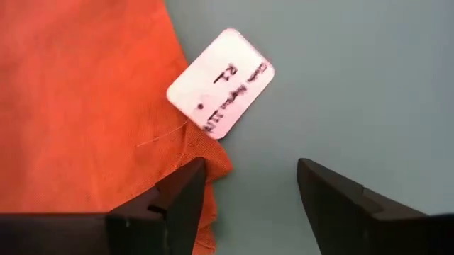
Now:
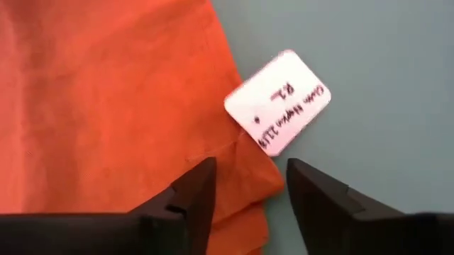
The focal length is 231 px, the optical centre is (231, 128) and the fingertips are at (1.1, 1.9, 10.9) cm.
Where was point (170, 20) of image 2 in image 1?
[116, 3]
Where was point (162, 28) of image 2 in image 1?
[108, 12]
